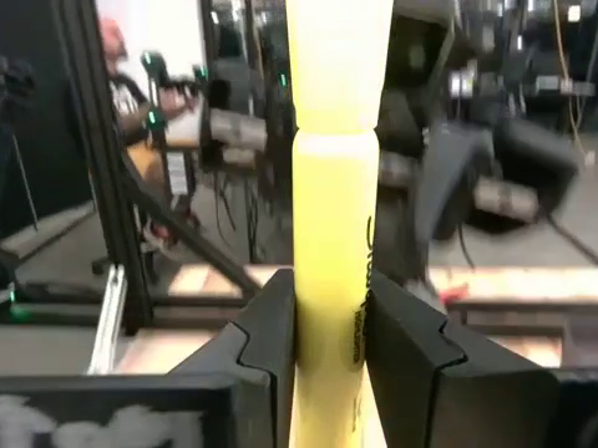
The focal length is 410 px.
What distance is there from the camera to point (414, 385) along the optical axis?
69 millimetres

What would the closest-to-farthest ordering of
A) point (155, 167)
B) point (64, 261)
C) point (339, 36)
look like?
point (339, 36) → point (155, 167) → point (64, 261)

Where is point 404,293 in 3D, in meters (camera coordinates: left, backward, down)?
(-0.023, -0.088, 0.015)

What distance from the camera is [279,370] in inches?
2.48

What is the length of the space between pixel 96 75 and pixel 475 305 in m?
0.586

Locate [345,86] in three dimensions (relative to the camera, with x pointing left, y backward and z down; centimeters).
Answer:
(-0.8, -6.8, -2.3)

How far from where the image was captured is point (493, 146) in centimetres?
18.9

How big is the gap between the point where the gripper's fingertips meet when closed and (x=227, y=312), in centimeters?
51.9

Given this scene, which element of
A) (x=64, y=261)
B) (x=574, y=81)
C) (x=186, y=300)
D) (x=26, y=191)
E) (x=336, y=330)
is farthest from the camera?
(x=574, y=81)

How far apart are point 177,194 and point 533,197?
1658 millimetres

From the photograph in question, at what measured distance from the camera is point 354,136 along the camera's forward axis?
0.236ft

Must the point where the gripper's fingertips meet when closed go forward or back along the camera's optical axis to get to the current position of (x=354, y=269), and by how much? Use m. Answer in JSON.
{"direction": "back", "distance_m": 0.027}

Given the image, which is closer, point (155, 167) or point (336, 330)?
point (336, 330)

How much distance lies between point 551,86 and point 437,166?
476.9 cm

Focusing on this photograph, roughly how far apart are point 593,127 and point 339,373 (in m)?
5.334

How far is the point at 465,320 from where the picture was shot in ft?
1.862

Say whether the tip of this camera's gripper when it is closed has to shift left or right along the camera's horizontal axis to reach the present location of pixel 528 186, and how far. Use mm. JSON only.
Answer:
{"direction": "right", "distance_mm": 101}

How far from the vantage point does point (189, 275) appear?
0.734 meters

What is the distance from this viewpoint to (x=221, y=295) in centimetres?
63.7

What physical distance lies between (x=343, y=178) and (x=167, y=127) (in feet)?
5.970

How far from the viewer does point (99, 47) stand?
45.3cm

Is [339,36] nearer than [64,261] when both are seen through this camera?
Yes

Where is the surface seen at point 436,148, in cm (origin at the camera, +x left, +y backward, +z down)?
(-6.0, -17.7, -3.3)

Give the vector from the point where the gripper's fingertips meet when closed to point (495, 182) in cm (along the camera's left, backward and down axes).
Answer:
(-8.6, -8.7, -3.8)

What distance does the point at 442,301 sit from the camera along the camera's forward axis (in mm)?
597

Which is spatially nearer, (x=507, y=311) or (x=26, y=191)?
(x=507, y=311)

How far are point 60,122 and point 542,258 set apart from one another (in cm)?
363.4
